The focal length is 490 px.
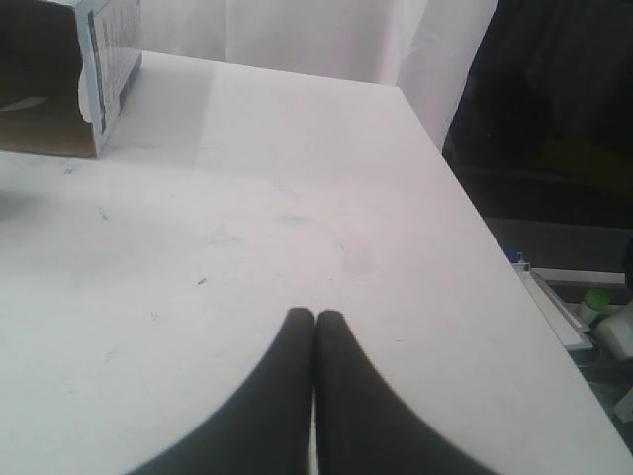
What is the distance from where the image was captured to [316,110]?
0.640m

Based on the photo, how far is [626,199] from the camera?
235.1cm

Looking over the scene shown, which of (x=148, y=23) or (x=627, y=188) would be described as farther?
(x=627, y=188)

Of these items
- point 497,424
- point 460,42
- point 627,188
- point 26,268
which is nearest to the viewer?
point 497,424

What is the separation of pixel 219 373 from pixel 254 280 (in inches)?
3.29

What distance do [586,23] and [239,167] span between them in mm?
1898

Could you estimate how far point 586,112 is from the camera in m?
2.096

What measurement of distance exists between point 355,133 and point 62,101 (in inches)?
12.84

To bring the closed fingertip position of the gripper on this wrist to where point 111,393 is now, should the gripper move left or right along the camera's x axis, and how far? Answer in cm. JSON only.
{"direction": "left", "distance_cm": 11.2}

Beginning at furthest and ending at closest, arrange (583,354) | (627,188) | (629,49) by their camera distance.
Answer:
(627,188)
(629,49)
(583,354)

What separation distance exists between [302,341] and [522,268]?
5.458ft

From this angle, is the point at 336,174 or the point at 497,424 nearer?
the point at 497,424

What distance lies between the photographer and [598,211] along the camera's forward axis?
220.4cm

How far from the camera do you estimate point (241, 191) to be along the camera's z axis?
0.455 meters

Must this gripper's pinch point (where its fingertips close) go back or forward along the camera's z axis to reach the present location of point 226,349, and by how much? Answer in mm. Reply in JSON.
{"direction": "forward", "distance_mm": 189}

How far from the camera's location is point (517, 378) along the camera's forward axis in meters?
0.334

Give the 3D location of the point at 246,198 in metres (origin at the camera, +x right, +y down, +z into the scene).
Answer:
(-0.063, -0.017, 0.448)

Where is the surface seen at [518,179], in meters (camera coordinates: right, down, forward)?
(0.960, -0.174, 2.310)

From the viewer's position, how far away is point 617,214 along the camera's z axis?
7.271 feet

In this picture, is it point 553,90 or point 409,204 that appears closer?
point 409,204

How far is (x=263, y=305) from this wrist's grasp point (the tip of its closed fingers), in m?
0.229

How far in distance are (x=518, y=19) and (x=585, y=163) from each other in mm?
807

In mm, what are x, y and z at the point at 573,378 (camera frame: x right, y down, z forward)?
(181, 113, 345)

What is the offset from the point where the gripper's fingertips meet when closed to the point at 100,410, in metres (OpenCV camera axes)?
(-0.114, 0.072, 0.144)

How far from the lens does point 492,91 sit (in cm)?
201.0

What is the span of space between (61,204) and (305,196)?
20.7 cm

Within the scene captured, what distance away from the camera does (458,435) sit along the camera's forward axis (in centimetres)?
29.1
